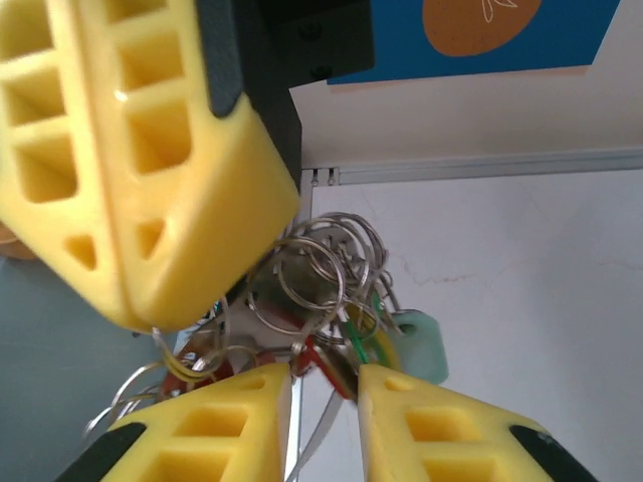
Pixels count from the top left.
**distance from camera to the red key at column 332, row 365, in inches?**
Looking through the camera, the red key at column 332, row 365 is about 4.1 in away.

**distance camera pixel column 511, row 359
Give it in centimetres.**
Measured from the camera, pixel column 511, row 359 is 46.6 cm away.

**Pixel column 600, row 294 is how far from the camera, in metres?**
From the viewpoint of this photo, pixel column 600, row 294 is 0.507 m away.

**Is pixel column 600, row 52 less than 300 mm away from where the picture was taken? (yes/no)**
No.

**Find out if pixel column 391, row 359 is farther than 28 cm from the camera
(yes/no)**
No.

